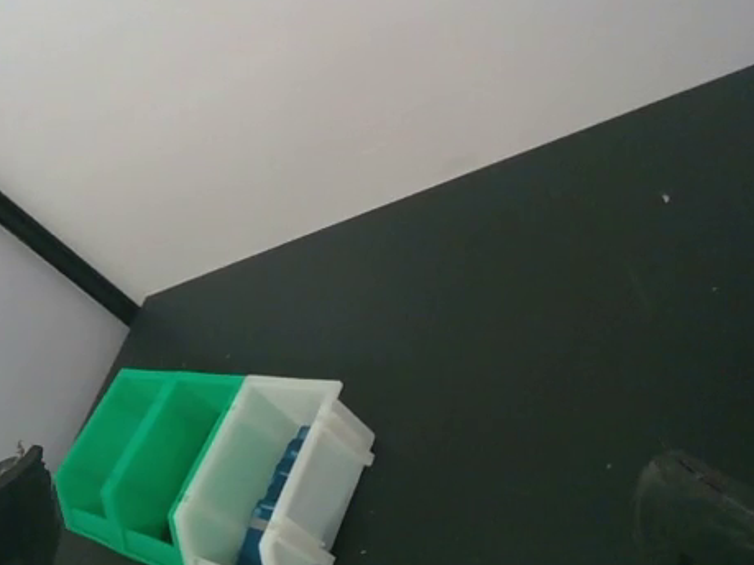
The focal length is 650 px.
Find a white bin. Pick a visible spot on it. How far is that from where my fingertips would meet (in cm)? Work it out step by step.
Where the fingertips would meet: at (345, 487), depth ~ 9.6 cm
White bin: at (273, 408), depth ~ 61.6 cm
Forward = object depth - fingertip depth = 61.6 - 9.6 = 52.0 cm
Right of the fingertips ~ -5.4 cm
Down from the fingertips ~ 10.5 cm
Distance = sqrt(forward**2 + right**2 + down**2) = sqrt(52.0**2 + (-5.4)**2 + 10.5**2) = 53.3 cm
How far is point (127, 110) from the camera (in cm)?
81.2
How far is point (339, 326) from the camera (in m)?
0.72
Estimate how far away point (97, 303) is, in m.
1.08
